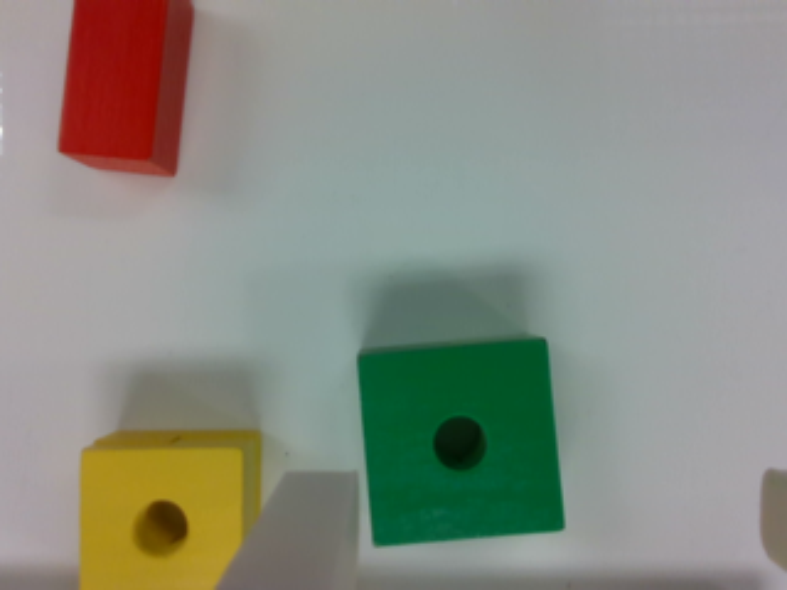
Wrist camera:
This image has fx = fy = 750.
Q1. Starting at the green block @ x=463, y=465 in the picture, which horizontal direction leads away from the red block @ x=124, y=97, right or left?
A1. right

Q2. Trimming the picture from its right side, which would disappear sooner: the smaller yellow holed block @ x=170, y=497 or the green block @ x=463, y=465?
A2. the green block

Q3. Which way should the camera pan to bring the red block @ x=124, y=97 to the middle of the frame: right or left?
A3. left

